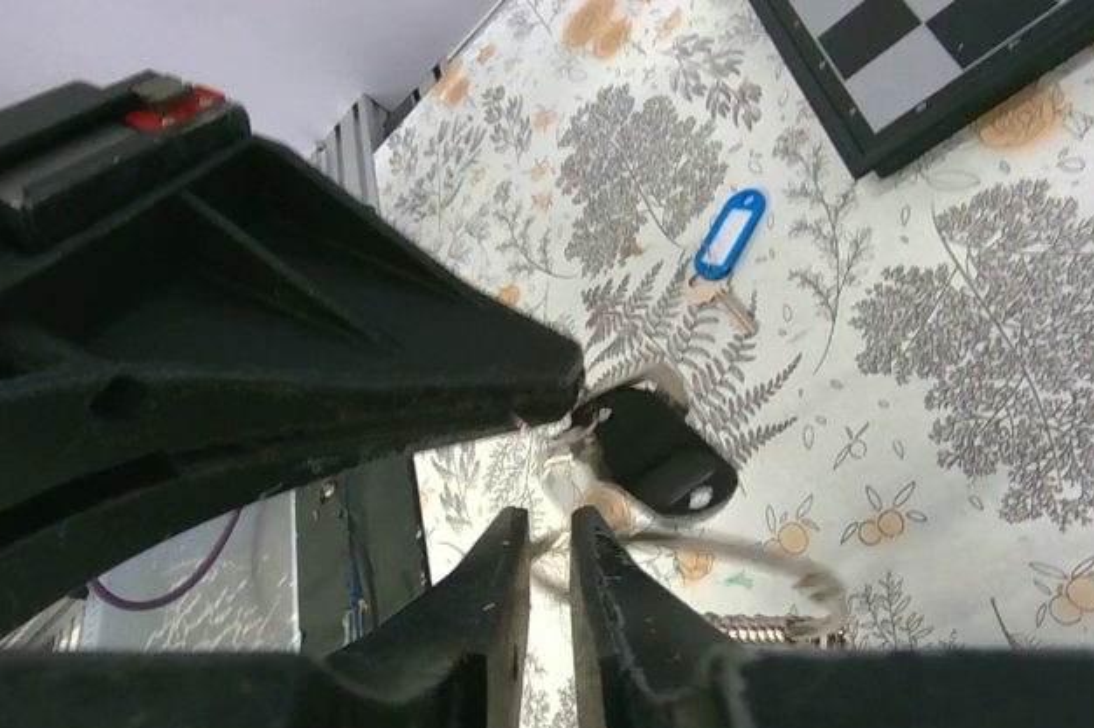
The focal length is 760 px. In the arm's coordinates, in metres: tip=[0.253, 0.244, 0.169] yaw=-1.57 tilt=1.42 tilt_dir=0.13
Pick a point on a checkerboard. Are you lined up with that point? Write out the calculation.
Checkerboard: at (907, 65)
Spot straight below the gripper: (866, 650)
Gap right in the image ≈ 0.070 m
Gap up in the image ≈ 0.219 m
Image right, in the arm's axes = (cos(yaw), sin(yaw)) = (cos(-1.57), sin(-1.57)) = (0.001, -1.000)
Image up, in the arm's axes = (-sin(yaw), cos(yaw)) = (1.000, 0.001)
Move = gap right × image right + gap up × image up = 0.070 × (0.001, -1.000) + 0.219 × (1.000, 0.001) = (0.219, -0.070) m
New position = tip + move = (0.253, 0.244) + (0.219, -0.070) = (0.472, 0.174) m
Length of the move = √(0.219² + (-0.070)²) = 0.230 m
Lined up (within 0.02 m)? 0.230 ≥ 0.02, so no
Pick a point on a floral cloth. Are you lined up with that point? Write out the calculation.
Floral cloth: at (990, 411)
Spot straight below the gripper: (866, 650)
Gap right in the image ≈ 0.057 m
Gap up in the image ≈ 0.072 m
Image right, in the arm's axes = (cos(yaw), sin(yaw)) = (cos(-1.57), sin(-1.57)) = (0.001, -1.000)
Image up, in the arm's axes = (-sin(yaw), cos(yaw)) = (1.000, 0.001)
Move = gap right × image right + gap up × image up = 0.057 × (0.001, -1.000) + 0.072 × (1.000, 0.001) = (0.072, -0.057) m
New position = tip + move = (0.253, 0.244) + (0.072, -0.057) = (0.325, 0.187) m
Length of the move = √(0.072² + (-0.057)²) = 0.092 m
Lined up (within 0.02 m)? 0.092 ≥ 0.02, so no
